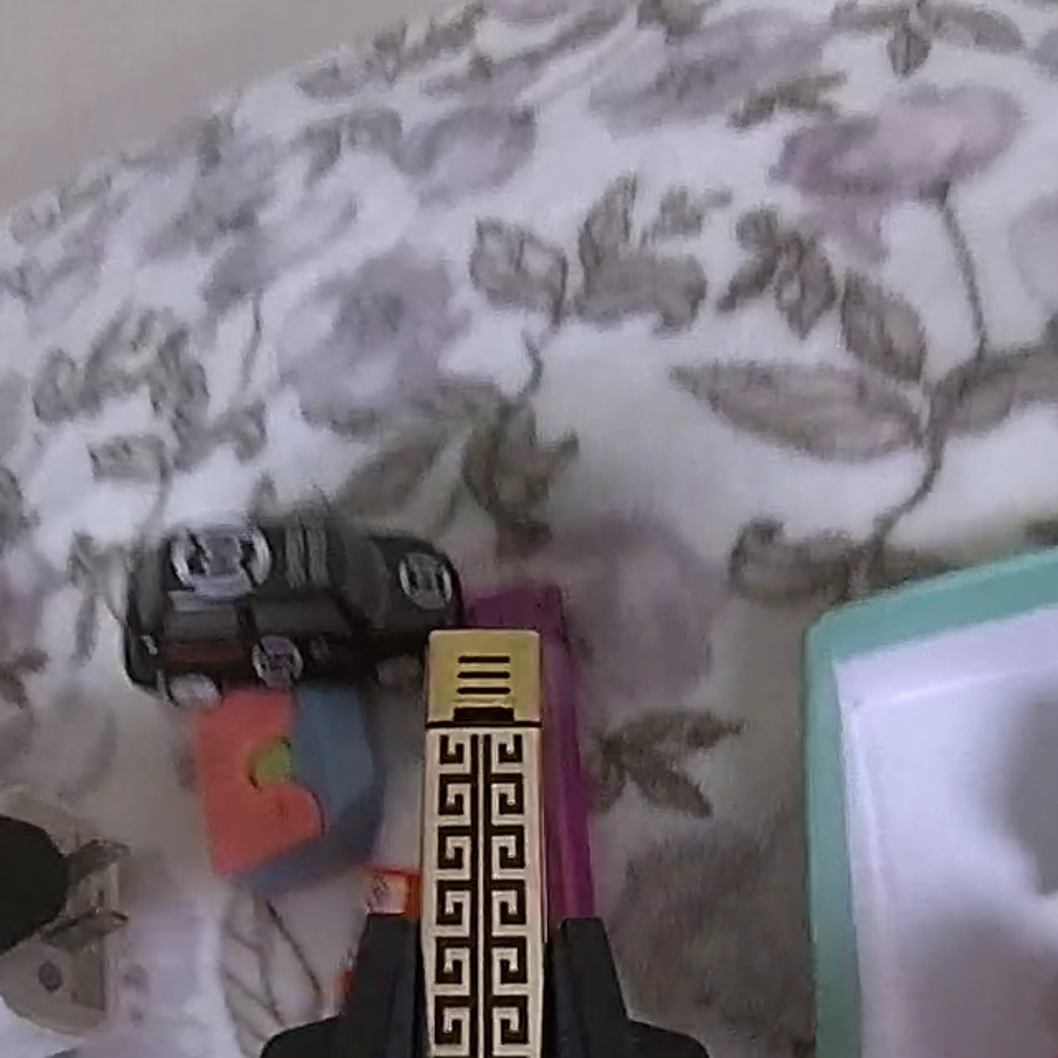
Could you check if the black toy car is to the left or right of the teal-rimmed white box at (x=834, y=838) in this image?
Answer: Left
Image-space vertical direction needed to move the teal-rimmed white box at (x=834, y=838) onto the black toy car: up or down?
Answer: Up
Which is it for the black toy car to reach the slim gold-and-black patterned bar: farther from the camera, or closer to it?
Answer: Closer
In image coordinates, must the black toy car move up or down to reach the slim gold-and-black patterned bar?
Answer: Down
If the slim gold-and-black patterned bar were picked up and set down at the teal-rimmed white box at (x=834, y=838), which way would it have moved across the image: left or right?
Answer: Right
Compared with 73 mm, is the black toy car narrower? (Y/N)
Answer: Y
